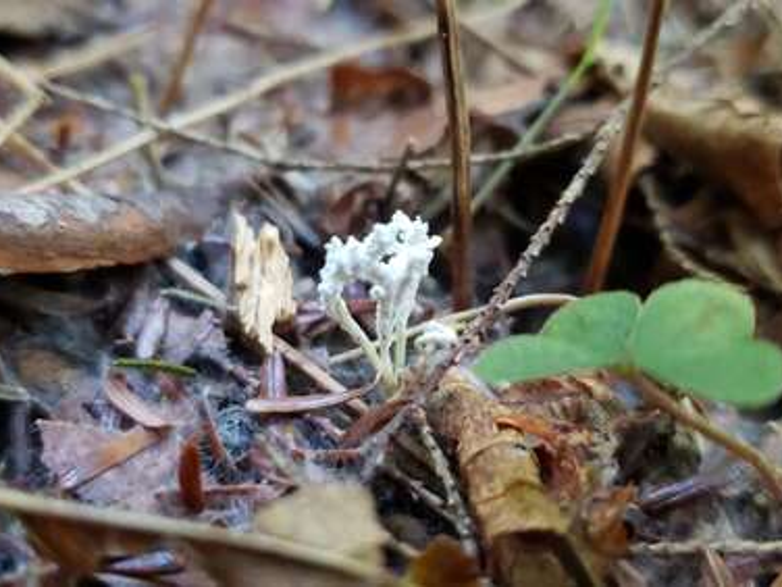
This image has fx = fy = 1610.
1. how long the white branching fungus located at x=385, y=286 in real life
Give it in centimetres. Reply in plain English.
1.9 cm, roughly.
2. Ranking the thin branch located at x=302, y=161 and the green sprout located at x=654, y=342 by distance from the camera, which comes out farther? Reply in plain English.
the thin branch
